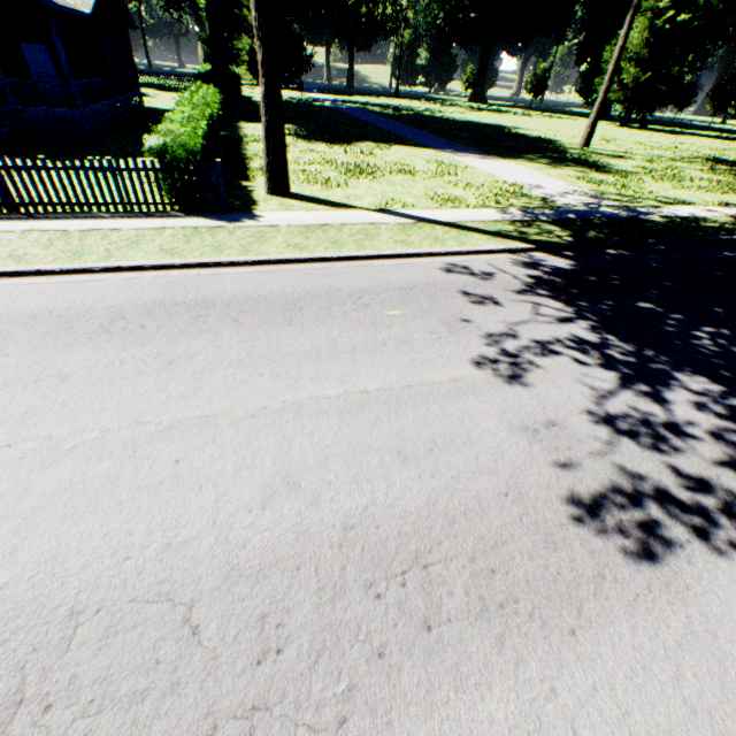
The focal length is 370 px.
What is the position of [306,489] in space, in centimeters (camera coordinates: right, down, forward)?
(-64, 126, 381)

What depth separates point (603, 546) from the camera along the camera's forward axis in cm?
359

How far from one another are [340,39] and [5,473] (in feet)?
308

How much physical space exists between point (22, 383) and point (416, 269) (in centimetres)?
706

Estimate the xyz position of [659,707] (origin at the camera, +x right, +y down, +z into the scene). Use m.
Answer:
(2.11, 2.46, 2.66)

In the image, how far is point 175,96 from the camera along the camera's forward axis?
36.3 m

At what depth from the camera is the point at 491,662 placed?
110 inches

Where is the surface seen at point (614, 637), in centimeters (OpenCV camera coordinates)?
(200, 219, 299)

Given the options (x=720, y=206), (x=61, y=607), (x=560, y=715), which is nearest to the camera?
(x=560, y=715)

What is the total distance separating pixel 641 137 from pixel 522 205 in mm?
38067

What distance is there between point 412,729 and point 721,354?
7607 millimetres

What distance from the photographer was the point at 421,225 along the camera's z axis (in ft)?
34.2

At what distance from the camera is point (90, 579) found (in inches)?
119

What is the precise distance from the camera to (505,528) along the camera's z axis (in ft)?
12.0

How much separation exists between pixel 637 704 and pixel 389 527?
216 cm

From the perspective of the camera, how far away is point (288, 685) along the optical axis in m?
2.60

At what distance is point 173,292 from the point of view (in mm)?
6773

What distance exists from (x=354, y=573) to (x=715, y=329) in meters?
8.33

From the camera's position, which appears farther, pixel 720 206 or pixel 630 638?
pixel 720 206

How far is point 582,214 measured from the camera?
499 inches

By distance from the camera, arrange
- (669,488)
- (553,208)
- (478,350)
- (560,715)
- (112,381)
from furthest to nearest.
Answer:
(553,208)
(478,350)
(112,381)
(669,488)
(560,715)

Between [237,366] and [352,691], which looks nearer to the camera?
[352,691]

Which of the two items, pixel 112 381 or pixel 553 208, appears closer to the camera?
pixel 112 381
